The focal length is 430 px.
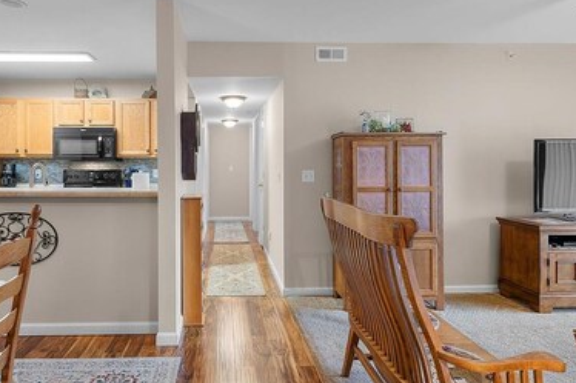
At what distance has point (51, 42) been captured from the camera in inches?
148

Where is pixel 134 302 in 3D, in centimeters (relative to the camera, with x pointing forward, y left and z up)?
(313, 116, -83)

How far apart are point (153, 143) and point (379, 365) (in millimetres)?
4076

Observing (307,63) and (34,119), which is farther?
(34,119)

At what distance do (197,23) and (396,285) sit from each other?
2.84m

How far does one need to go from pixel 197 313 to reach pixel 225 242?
3.59 metres

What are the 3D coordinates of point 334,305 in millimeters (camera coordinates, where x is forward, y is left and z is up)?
(3970, -394, -1014)

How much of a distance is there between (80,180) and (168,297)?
301 cm

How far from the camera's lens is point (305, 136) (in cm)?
422

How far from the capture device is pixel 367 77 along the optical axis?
4269 mm

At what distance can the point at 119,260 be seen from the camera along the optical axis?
10.1 feet

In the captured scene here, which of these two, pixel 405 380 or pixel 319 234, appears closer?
pixel 405 380

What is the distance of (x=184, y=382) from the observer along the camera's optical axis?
2.48m

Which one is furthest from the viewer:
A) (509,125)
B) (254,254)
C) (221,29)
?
(254,254)

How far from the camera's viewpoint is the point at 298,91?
4.19 metres

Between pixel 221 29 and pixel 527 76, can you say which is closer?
pixel 221 29

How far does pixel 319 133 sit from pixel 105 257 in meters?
2.29

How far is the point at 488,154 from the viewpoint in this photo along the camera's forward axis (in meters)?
4.46

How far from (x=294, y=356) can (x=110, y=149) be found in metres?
3.50

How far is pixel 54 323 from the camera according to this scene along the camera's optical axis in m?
3.05

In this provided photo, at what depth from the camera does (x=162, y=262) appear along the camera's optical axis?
293 cm

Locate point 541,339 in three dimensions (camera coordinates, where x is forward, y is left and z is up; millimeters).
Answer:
(3356, -1782, -1048)

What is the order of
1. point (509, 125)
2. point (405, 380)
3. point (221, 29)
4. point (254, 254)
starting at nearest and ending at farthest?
point (405, 380) → point (221, 29) → point (509, 125) → point (254, 254)
